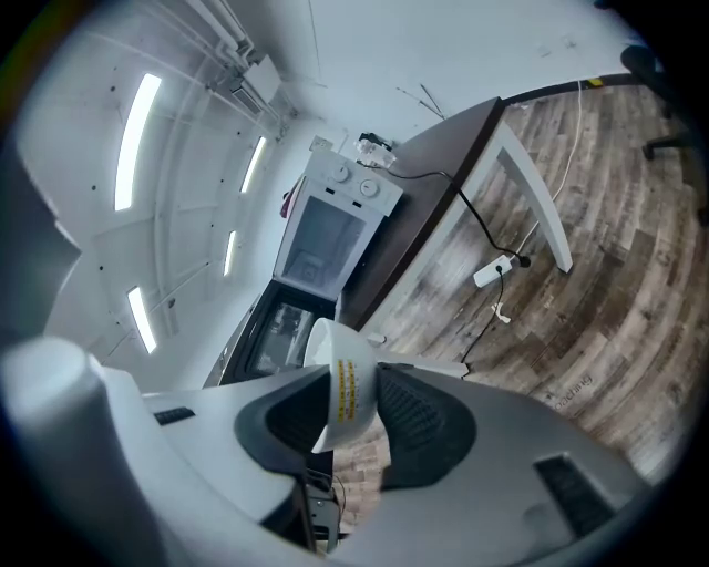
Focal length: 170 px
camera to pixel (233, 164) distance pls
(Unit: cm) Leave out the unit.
266.4

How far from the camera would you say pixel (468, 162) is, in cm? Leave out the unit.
22.3

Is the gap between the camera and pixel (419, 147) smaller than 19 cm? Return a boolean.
False

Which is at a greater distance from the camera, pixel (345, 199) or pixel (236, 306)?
pixel (236, 306)

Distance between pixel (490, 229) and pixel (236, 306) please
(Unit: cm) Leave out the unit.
538.0

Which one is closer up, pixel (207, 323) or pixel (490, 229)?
pixel (490, 229)

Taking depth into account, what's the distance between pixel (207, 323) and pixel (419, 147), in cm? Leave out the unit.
506.0

